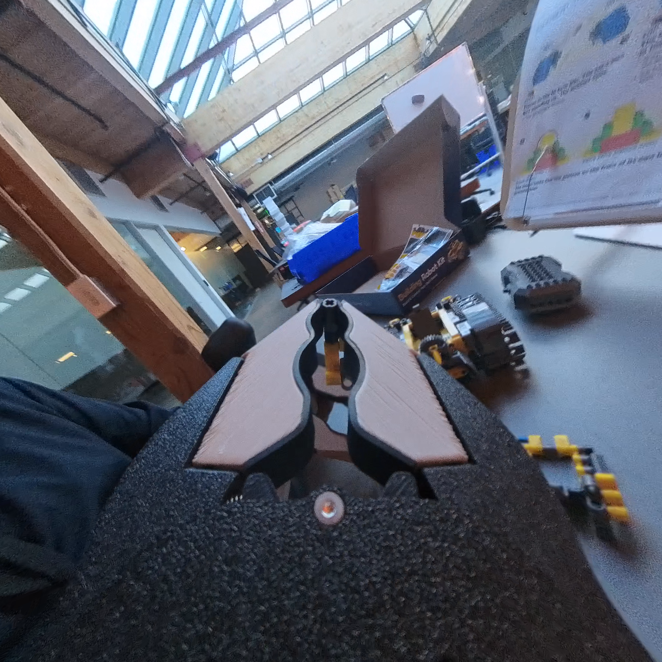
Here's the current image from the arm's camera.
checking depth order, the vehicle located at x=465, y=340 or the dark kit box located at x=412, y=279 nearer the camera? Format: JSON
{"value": "vehicle"}

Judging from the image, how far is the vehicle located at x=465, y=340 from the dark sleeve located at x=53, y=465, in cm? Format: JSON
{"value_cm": 43.3}

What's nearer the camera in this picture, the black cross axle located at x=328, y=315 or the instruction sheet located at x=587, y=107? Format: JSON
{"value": "black cross axle"}

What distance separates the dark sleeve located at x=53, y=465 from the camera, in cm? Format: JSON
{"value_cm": 27.7}

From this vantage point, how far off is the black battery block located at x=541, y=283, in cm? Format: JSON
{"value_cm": 31.7}

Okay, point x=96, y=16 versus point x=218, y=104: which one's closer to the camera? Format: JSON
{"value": "point x=96, y=16"}

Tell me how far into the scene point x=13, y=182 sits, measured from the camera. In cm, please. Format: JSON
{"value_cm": 76.3}

